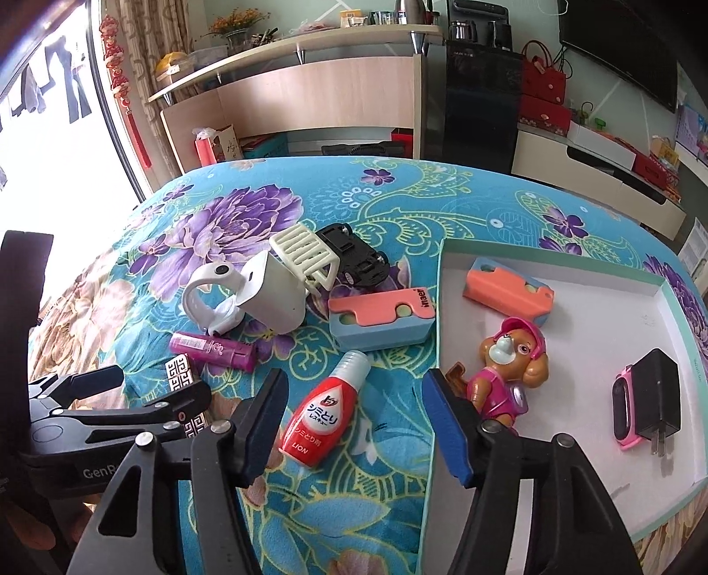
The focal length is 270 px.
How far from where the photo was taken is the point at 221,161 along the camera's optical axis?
1.142 meters

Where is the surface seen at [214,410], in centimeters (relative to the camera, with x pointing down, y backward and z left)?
(7.1, -15.4, 9.2)

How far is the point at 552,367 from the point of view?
0.147 metres

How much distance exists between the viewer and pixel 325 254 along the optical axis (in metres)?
0.181

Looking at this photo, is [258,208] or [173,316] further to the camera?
[258,208]

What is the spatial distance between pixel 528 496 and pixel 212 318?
0.249 meters

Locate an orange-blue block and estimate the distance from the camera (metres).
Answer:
[509,290], 0.169 metres

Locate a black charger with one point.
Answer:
[655,400]

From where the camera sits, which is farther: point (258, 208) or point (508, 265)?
point (258, 208)

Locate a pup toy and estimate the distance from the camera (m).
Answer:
[509,363], 0.126 m

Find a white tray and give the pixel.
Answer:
(598, 376)

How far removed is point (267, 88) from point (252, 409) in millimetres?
1649

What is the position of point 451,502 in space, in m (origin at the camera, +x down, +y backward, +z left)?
(0.105, -0.109, -0.052)

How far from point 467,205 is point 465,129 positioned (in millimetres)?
982

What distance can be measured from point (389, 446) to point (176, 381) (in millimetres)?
145

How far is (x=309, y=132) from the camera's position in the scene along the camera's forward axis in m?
1.451

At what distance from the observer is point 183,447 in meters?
0.064

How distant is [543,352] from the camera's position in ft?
0.410

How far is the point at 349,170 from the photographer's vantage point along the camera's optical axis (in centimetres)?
33.9

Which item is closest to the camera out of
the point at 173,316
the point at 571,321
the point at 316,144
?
the point at 571,321

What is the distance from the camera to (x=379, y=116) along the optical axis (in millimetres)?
1137
